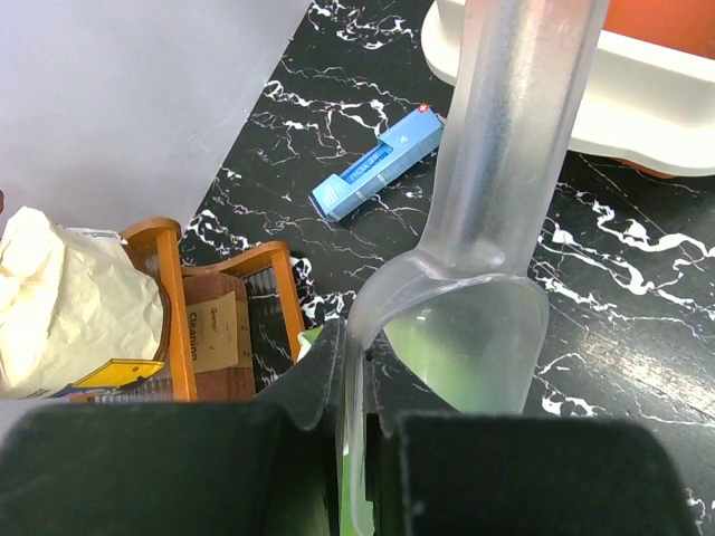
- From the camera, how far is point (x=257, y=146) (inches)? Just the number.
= 23.5
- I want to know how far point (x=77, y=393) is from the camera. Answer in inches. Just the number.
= 13.1
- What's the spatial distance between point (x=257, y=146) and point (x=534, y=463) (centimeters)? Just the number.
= 61.5
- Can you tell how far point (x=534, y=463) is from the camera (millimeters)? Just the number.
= 31
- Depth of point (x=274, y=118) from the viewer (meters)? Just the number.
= 0.596
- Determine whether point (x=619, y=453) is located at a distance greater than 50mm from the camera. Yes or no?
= No
